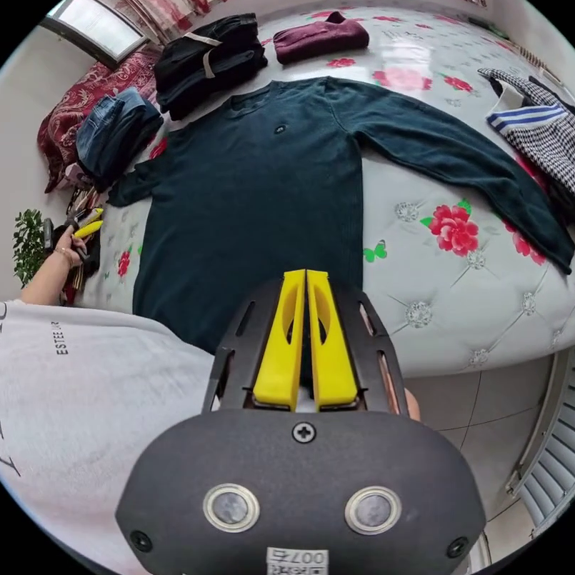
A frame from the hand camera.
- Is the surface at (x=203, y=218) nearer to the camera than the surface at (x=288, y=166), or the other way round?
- the surface at (x=288, y=166)
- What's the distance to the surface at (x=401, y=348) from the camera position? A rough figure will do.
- 22 cm
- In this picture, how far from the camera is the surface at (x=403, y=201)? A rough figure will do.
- 24 cm
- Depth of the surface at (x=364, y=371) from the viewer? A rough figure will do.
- 6 cm
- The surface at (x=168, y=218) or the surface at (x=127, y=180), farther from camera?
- the surface at (x=127, y=180)
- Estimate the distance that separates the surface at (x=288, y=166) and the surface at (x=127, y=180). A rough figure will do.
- 68 cm
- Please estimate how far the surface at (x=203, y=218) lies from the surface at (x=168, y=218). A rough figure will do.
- 12 cm
